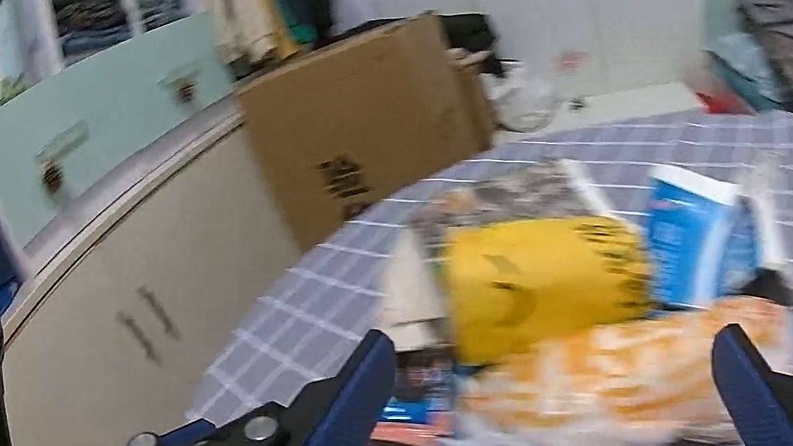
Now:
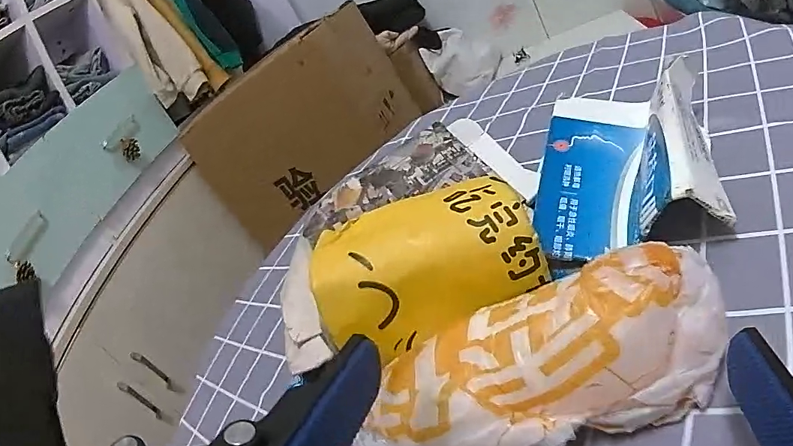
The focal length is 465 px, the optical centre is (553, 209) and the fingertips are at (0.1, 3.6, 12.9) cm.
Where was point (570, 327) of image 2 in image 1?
[692, 350]
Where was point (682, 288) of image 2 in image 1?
[782, 336]
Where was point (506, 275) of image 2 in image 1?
[614, 302]
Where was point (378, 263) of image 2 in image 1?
[520, 269]
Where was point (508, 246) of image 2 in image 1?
[626, 279]
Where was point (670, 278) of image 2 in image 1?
[773, 326]
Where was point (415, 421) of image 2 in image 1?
[538, 409]
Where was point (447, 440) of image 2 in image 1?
[563, 429]
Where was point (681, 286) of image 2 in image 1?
[781, 334]
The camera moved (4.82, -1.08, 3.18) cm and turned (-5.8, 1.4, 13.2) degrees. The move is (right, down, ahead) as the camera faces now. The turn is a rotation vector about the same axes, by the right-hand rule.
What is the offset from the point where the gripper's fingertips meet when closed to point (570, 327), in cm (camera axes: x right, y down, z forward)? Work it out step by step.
Same point in image 1: (692, 350)
Lens distortion: too large to triangulate
Estimated depth: about 12.6 cm
Right of the camera = (x - centre x) * depth / focal length = (570 - 553) * 12.6 / 465 = 0.5 cm
Down from the camera = (y - centre y) * depth / focal length = (327 - 209) * 12.6 / 465 = 3.2 cm
Offset = (right, down, depth) - fingertips = (0.5, 3.2, 12.6) - (0.1, 3.6, 12.9) = (0.4, -0.4, -0.3) cm
Would the fingertips close on that exact spot? yes
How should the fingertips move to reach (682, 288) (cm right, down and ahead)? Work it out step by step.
Same point in image 1: (782, 336)
Lens distortion: too large to triangulate
Estimated depth: about 12.7 cm
Right of the camera: about 3.6 cm
Down from the camera: about 2.3 cm
Offset = (right, down, depth) - fingertips = (3.6, 2.3, 12.7) - (0.1, 3.6, 12.9) = (3.5, -1.3, -0.2) cm
Would the fingertips close on that exact spot? maybe
